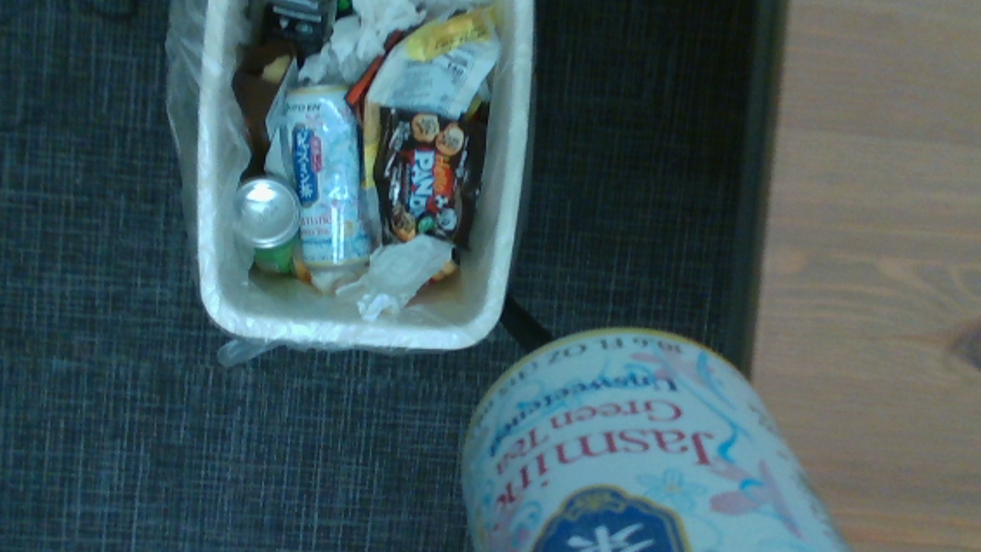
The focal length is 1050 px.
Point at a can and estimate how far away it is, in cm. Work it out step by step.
Pixel: (268, 209)
Opposite edges: (238, 225), (299, 225)
Span in the image = 299 - 238 = 61 px
Real span ~ 4.0 cm
Distance = focal length * real span / span in the image = 1050 * 4.0 / 61 = 68.9 cm
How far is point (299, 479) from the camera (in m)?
0.908
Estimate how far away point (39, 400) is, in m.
0.879
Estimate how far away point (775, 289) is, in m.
0.398
